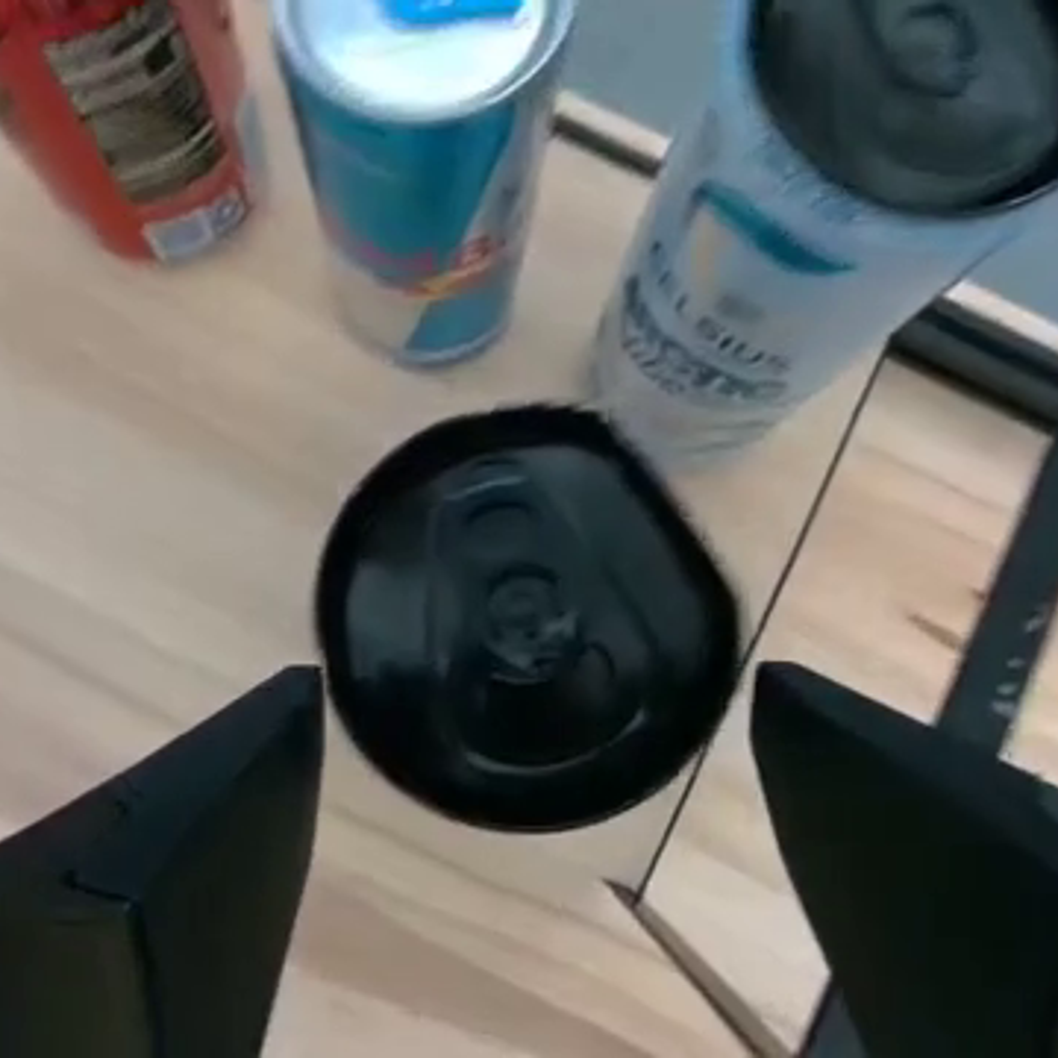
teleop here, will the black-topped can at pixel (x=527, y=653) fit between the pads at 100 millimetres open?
yep

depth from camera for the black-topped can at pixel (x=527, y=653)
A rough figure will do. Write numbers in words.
one hundred seventeen millimetres

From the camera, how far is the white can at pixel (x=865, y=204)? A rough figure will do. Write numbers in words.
one hundred thirty-four millimetres

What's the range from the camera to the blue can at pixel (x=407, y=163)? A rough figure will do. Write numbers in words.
one hundred seventy millimetres

